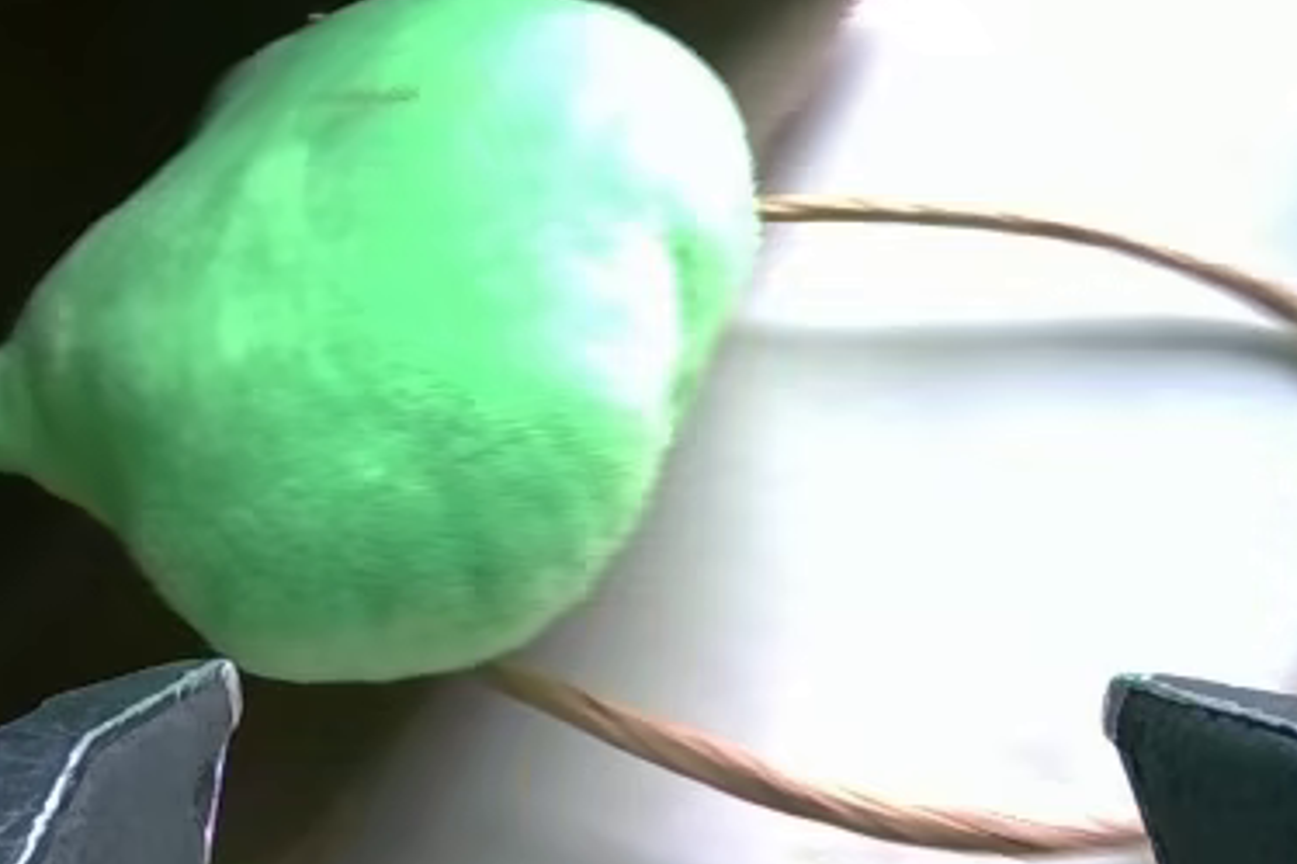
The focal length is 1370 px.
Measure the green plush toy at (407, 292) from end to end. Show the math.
Physical span ≈ 8.4 cm
Edges: (182, 614), (609, 7)
Span in pixels = √((609 - 182)² + (614 - 7)²) = 742 px
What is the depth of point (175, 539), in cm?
13.9
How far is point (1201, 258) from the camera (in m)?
0.175
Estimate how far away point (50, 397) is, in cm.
15.1
